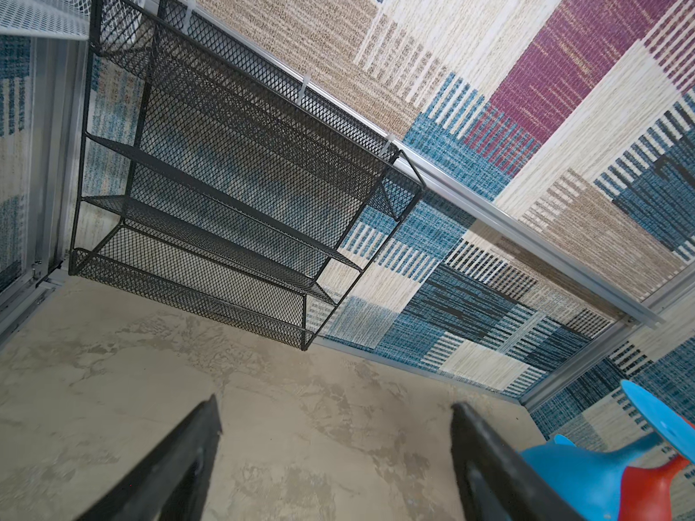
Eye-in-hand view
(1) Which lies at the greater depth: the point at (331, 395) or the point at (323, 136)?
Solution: the point at (331, 395)
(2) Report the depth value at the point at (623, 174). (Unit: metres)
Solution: 0.55 metres
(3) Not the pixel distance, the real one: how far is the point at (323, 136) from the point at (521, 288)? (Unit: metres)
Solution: 0.56 metres
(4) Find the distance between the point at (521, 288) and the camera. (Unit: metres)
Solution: 0.69 metres
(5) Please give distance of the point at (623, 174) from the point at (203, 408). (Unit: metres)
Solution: 0.73 metres
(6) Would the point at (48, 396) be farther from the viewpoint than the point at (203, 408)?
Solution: yes
